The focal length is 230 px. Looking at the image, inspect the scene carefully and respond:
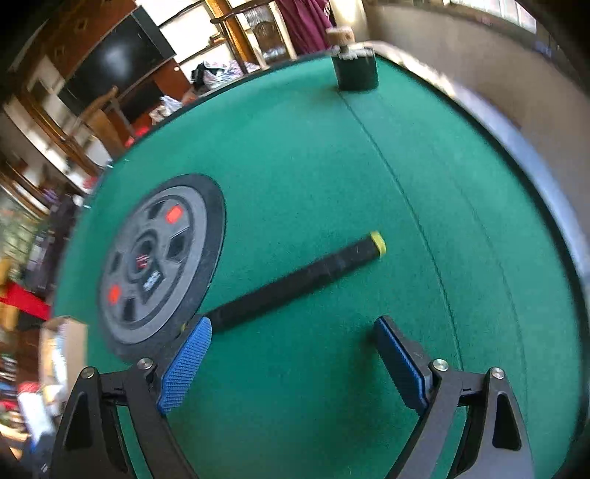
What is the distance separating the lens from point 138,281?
20.3 cm

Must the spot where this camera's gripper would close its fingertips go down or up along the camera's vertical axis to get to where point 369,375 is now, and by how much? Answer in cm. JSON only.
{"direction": "down", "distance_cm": 3.2}

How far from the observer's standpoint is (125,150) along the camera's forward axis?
472 mm

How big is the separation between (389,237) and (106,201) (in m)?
0.526

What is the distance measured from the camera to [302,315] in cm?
13.8

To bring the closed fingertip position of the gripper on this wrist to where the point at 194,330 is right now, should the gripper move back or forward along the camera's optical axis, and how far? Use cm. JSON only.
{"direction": "back", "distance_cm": 3.5}

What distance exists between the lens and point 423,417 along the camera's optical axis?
0.046m

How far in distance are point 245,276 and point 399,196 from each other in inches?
5.07

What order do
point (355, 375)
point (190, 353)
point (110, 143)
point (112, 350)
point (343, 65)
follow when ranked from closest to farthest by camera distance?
point (190, 353), point (355, 375), point (112, 350), point (343, 65), point (110, 143)

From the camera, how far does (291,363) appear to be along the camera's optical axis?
0.126 m

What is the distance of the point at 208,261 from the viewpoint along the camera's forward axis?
181mm

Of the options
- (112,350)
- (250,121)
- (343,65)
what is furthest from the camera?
(250,121)

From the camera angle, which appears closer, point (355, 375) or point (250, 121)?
point (355, 375)

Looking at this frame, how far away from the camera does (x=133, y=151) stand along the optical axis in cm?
43.8

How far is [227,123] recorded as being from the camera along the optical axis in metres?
0.291

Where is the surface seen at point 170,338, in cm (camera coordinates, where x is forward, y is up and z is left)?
(16.1, -7.0, 10.1)

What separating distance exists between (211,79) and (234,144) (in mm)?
1555

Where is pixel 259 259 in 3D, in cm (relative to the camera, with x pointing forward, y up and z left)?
(16.6, -0.4, 2.3)

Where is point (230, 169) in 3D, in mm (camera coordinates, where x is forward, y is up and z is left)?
(229, 92, 66)

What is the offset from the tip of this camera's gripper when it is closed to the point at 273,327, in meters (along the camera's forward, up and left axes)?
(0.011, -0.010, 0.012)

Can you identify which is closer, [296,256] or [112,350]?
[296,256]

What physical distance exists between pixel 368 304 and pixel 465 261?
7.3cm

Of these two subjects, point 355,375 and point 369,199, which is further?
point 369,199

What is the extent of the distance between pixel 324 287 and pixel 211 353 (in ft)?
0.307

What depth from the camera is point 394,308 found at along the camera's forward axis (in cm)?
12.1

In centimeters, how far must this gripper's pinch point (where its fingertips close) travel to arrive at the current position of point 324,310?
2.0

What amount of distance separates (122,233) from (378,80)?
41.9 centimetres
